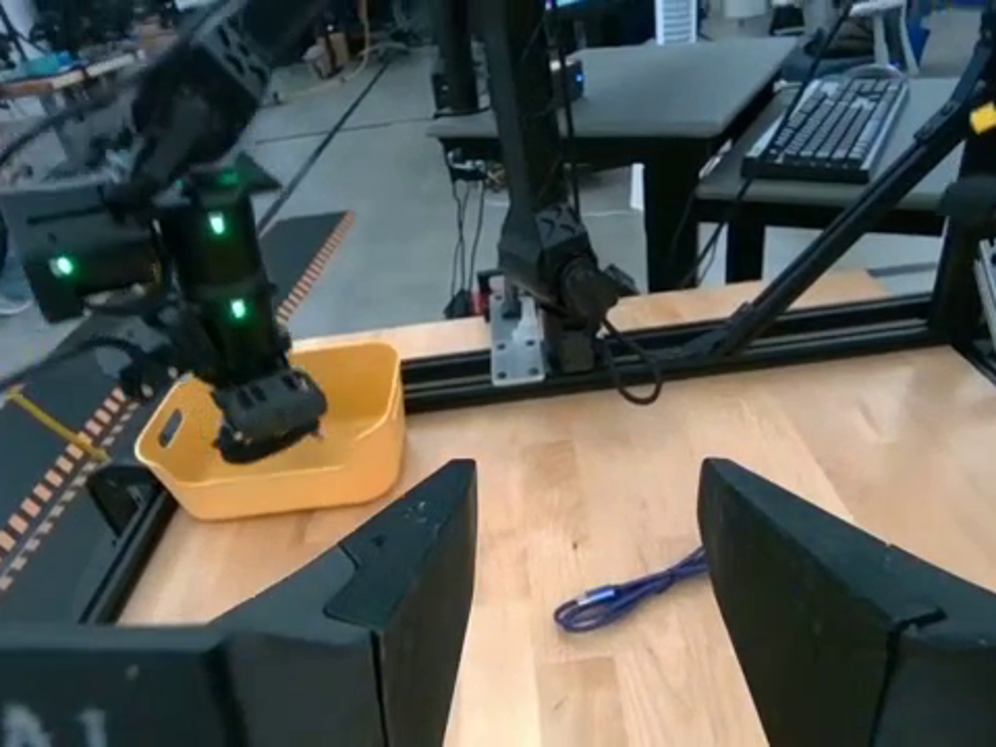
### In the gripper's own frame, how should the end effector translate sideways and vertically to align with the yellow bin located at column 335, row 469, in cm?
15.9 left, 18.7 down

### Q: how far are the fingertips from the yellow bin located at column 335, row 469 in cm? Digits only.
44.0

